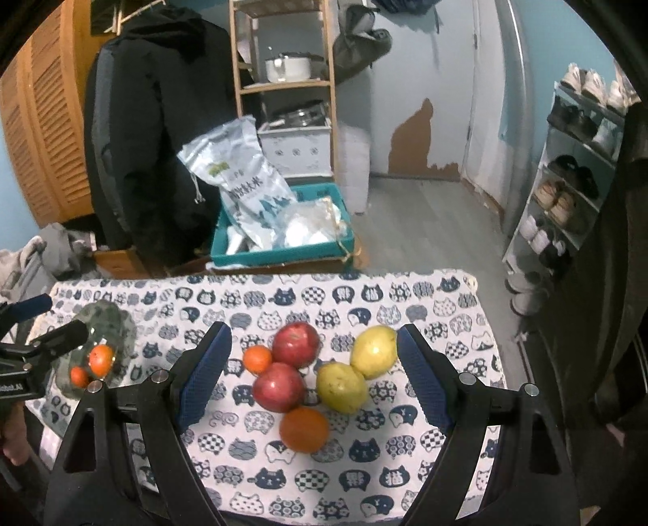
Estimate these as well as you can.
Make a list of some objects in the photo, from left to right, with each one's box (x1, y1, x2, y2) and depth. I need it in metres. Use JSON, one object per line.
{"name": "black jacket", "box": [107, 6, 237, 266], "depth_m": 0.458}
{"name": "teal plastic basket", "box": [211, 183, 354, 267], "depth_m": 0.583}
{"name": "large orange", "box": [243, 345, 273, 375], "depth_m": 0.334}
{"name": "white storage box", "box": [258, 123, 332, 178], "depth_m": 0.715}
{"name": "white pot", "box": [265, 54, 311, 83], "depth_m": 0.587}
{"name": "large orange", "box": [279, 406, 329, 454], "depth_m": 0.247}
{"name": "yellow-green fruit", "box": [316, 362, 368, 414], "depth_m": 0.280}
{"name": "yellow-green fruit", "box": [350, 326, 397, 380], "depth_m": 0.312}

